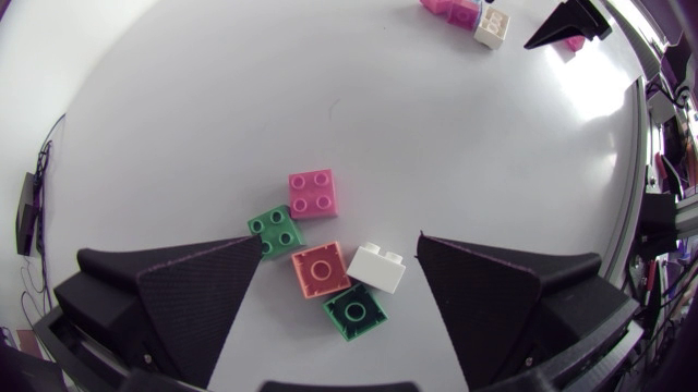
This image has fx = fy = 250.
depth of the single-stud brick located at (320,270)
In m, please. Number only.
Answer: 0.154
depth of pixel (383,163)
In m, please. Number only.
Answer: 0.188
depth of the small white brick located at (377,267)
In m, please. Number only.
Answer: 0.139
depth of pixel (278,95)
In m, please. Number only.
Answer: 0.217
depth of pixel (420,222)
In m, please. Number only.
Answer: 0.173
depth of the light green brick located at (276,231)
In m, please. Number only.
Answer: 0.162
